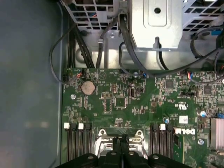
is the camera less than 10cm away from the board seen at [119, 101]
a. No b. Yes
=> a. No
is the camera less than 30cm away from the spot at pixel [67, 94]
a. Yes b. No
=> a. Yes
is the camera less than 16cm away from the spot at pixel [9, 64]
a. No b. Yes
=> b. Yes
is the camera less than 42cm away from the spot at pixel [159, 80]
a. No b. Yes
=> b. Yes
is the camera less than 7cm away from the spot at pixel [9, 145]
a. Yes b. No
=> b. No
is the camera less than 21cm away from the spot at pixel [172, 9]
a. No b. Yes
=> b. Yes
